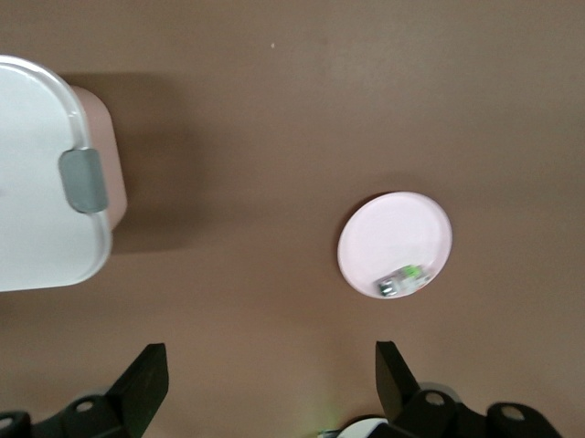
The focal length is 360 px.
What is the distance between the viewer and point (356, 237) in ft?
1.87

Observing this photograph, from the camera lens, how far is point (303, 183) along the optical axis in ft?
1.77

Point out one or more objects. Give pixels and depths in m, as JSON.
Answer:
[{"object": "pink plate", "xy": [395, 242], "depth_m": 0.579}]

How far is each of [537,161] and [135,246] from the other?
646mm

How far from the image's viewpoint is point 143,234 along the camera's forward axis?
543 millimetres

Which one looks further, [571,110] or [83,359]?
[83,359]

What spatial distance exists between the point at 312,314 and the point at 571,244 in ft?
1.54

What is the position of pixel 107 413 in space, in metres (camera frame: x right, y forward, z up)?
(-0.054, 0.100, -0.056)

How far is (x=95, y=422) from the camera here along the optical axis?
0.10 m

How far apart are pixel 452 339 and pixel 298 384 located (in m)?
0.30

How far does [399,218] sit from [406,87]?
0.20 m

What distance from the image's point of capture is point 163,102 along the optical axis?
485 mm

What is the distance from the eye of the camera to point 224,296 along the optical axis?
23.18 inches

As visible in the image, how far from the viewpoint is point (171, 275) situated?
1.865ft

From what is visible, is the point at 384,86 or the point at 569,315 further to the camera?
the point at 569,315

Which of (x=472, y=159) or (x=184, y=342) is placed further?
(x=184, y=342)

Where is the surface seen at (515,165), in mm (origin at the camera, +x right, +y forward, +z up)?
(351, 556, 87)

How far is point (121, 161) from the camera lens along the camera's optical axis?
0.51 metres
